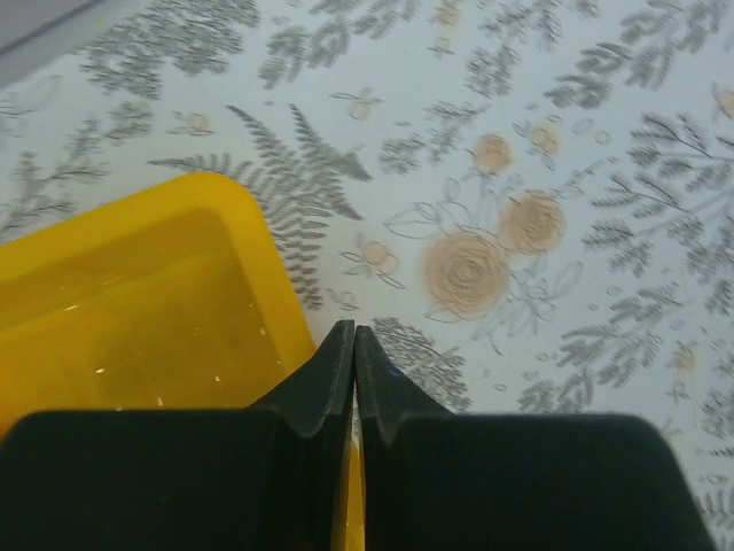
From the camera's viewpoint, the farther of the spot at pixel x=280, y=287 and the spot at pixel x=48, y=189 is the spot at pixel x=48, y=189.
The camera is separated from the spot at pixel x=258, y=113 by 0.20 m.
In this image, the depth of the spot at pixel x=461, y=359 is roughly 0.21 m.
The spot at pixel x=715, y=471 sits 0.22 m from the camera.
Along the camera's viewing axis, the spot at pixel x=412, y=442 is 0.03 m out.
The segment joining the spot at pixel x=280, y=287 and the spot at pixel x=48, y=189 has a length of 0.12 m.
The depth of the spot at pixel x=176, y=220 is 0.17 m.
